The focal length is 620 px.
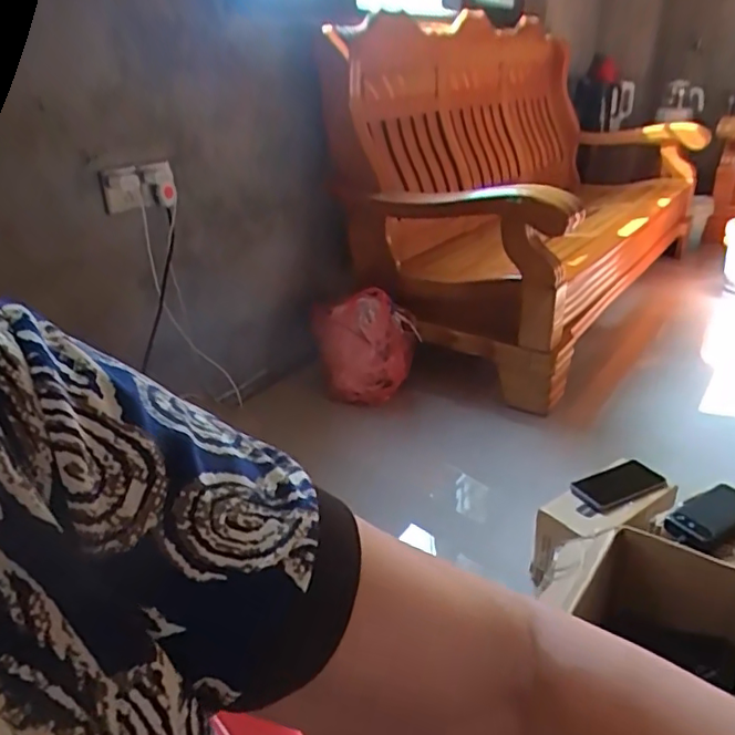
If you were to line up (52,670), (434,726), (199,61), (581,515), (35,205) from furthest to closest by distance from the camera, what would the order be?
(199,61)
(35,205)
(581,515)
(434,726)
(52,670)

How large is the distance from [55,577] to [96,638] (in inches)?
0.86

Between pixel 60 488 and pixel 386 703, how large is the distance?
0.144 meters

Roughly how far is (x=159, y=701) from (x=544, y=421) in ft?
5.092

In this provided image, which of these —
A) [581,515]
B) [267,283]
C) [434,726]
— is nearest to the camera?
[434,726]

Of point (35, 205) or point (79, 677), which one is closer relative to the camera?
point (79, 677)

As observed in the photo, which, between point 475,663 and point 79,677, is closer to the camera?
point 79,677

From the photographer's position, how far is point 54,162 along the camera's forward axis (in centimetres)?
117.6

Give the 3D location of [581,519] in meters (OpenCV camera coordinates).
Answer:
(0.358, 0.254, 1.043)

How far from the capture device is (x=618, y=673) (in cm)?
25.1

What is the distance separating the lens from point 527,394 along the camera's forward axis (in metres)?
1.689

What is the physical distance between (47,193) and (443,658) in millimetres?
1242

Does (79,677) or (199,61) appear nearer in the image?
(79,677)

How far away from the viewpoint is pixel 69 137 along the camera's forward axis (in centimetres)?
116.4

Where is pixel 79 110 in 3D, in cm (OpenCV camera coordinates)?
(-53.2, -47.4, 115.0)

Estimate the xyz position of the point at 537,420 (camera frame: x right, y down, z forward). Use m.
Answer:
(0.451, 0.140, 1.657)

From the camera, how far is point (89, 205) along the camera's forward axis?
122.7 cm

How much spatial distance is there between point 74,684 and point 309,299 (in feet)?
5.234

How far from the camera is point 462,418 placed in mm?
1735

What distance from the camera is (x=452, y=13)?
173.4cm

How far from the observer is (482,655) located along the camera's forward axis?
245mm

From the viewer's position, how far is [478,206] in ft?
5.287

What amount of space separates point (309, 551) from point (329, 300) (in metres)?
1.561
